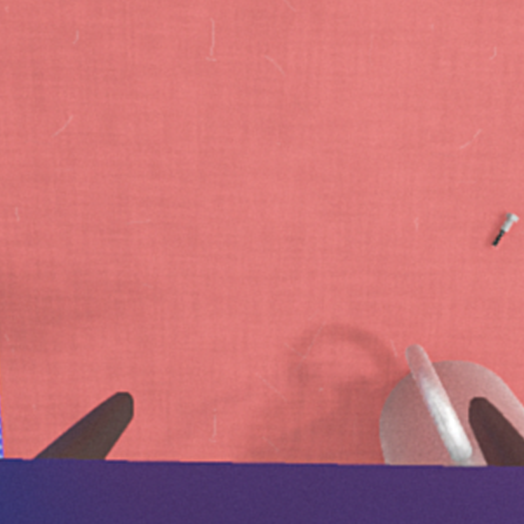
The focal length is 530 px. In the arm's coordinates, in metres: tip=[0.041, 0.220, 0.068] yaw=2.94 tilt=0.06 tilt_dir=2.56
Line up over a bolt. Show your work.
Bolt: at (505, 227)
Where the gripper would land: (305, 268)
Gap right in the image ≈ 0.110 m
Gap up in the image ≈ 0.025 m
Image right, in the arm's axes = (cos(yaw), sin(yaw)) = (cos(2.94), sin(2.94)) = (-0.980, 0.200)
Image up, in the arm's axes = (-sin(yaw), cos(yaw)) = (-0.200, -0.980)
Move = gap right × image right + gap up × image up = 0.110 × (-0.980, 0.200) + 0.025 × (-0.200, -0.980) = (-0.113, -0.002) m
New position = tip + move = (0.041, 0.220) + (-0.113, -0.002) = (-0.072, 0.218) m
Length of the move = √((-0.113)² + (-0.002)²) = 0.113 m
Lined up before moving (within 0.02 m)? 0.113 ≥ 0.02, so no
